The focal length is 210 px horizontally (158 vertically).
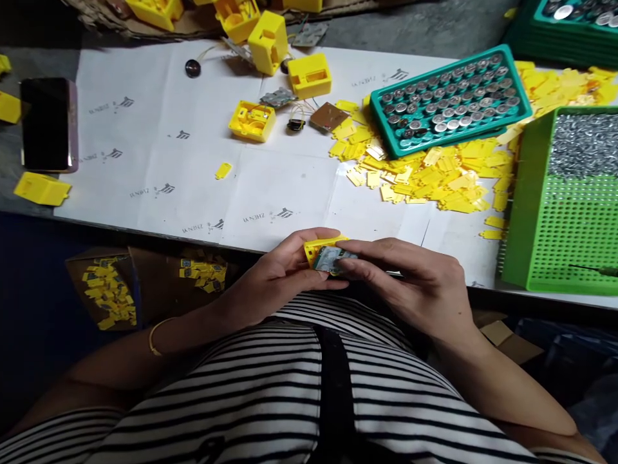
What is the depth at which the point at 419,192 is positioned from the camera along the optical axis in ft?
0.839

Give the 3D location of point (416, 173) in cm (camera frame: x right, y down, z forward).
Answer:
(12.5, -8.9, 25.1)

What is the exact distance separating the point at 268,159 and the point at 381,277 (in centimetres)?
22.5

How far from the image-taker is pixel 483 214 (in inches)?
10.24

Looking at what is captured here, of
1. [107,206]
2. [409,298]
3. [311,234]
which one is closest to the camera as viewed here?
[409,298]

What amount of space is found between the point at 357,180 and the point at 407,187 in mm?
59

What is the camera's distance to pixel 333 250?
0.176 m

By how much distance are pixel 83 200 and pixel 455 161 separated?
1.598 ft

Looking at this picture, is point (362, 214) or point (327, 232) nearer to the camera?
point (327, 232)

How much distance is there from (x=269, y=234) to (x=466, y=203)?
9.48 inches

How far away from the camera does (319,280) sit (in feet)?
0.608

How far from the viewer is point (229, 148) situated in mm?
263

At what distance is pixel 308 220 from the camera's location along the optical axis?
0.266 m

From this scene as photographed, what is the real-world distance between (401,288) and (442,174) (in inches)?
7.24

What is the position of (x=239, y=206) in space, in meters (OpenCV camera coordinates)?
(-0.092, -0.044, 0.269)

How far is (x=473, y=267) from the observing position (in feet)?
0.879

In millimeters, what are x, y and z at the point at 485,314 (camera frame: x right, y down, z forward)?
(658, 411, 820)

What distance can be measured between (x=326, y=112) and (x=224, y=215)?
0.679 feet

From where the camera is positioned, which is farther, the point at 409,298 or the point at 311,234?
the point at 311,234

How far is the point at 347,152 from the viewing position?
25.2 cm

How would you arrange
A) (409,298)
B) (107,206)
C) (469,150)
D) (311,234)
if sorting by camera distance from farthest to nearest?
(107,206) → (469,150) → (311,234) → (409,298)

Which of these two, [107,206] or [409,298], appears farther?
[107,206]

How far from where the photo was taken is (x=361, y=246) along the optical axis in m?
0.166
